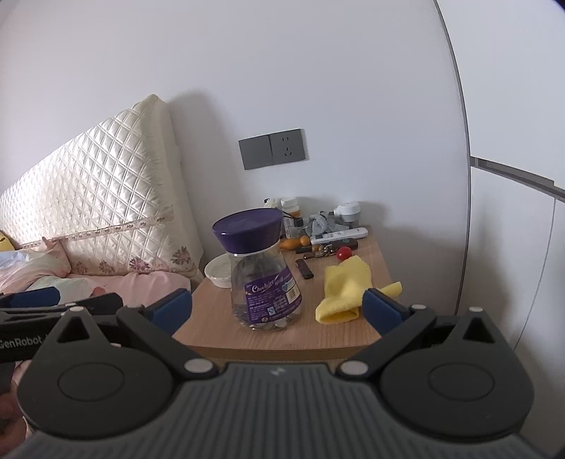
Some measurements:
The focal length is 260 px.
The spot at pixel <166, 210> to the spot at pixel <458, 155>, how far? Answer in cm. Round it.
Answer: 80 centimeters.
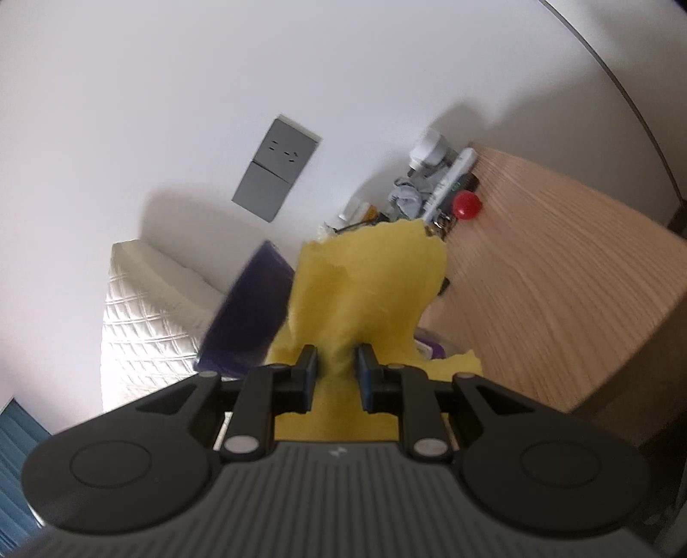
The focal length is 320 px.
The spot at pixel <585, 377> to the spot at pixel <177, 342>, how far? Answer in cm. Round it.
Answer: 61 centimeters.
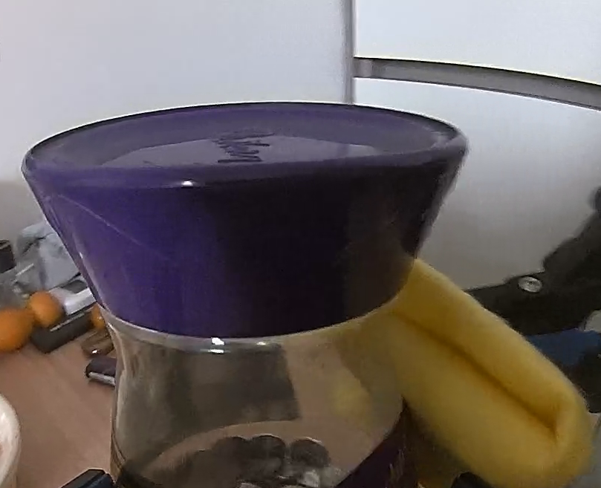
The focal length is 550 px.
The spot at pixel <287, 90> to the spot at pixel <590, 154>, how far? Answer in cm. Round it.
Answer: 35 centimeters.
